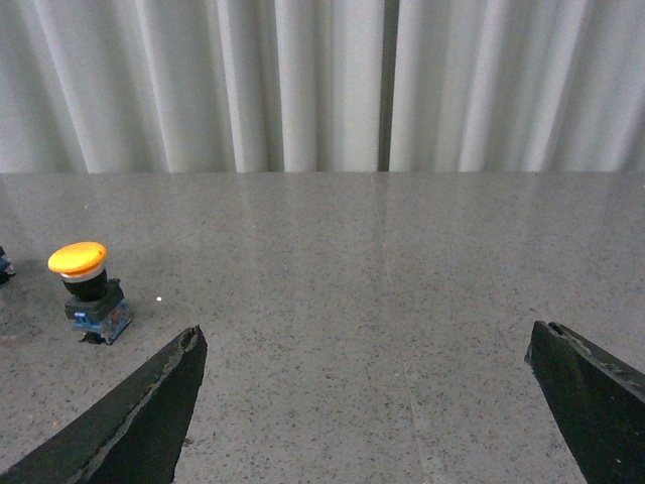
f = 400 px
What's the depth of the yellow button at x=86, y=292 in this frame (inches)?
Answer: 11.8 inches.
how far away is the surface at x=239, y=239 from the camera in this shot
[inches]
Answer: 18.5 inches.
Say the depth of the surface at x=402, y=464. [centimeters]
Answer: 23.6 centimeters.
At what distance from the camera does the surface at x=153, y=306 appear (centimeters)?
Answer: 36.3 centimeters.
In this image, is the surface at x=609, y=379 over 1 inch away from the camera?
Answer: Yes.
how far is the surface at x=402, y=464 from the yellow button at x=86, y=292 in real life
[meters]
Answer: 0.252 meters.
